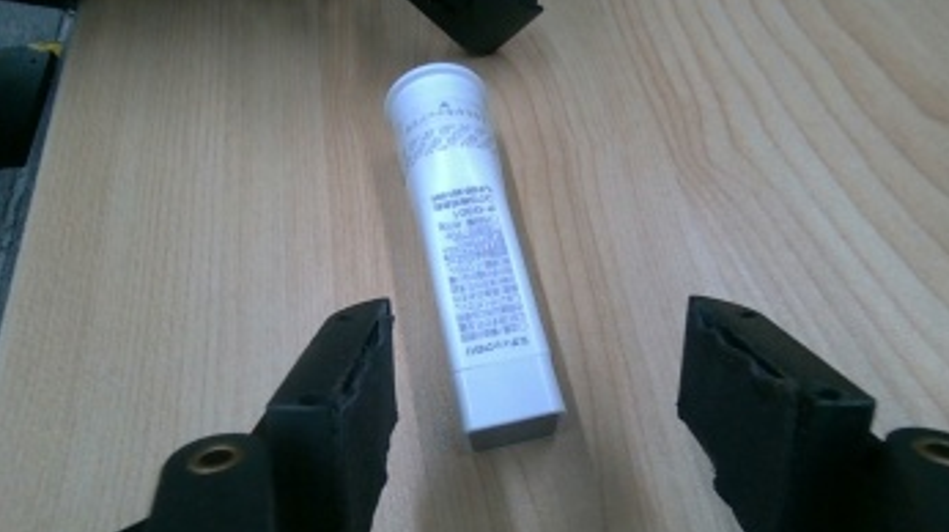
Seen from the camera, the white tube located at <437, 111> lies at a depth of 14 cm.
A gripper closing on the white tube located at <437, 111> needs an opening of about 2 cm.
